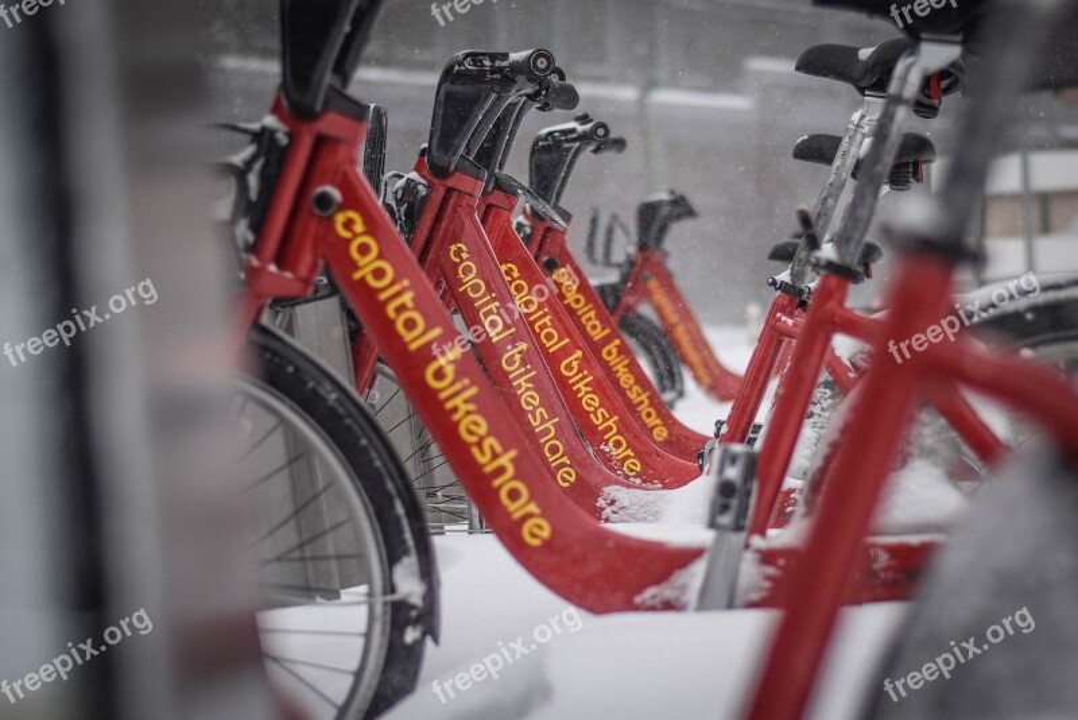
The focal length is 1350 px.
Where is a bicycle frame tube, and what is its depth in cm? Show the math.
Location: (442, 380)
Opposite edges: (276, 105), (624, 607)
Span in pixels = √((624 - 276)² + (607 - 105)²) = 611 px
Physical span ≈ 76.2 cm
Depth = focal length × physical span / span in pixels = 1350 × 76.2 / 611 = 168.4 cm
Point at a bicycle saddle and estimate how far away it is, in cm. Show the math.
Location: (876, 70)
Opposite edges: (801, 55), (961, 86)
Span in pixels = √((961 - 801)² + (86 - 55)²) = 163 px
Physical span ≈ 26.8 cm
Depth = focal length × physical span / span in pixels = 1350 × 26.8 / 163 = 222.0 cm
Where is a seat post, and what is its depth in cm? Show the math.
Location: (884, 150)
Opposite edges: (833, 268), (933, 39)
Span in pixels = √((933 - 833)² + (268 - 39)²) = 250 px
Physical span ≈ 31.8 cm
Depth = focal length × physical span / span in pixels = 1350 × 31.8 / 250 = 171.7 cm
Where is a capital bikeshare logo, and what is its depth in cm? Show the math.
Location: (441, 378)
Opposite edges: (341, 211), (543, 542)
Span in pixels = √((543 - 341)² + (542 - 211)²) = 388 px
Physical span ≈ 48.4 cm
Depth = focal length × physical span / span in pixels = 1350 × 48.4 / 388 = 168.4 cm
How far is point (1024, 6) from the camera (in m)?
1.24
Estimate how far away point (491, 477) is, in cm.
169.2
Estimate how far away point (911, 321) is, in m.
1.27
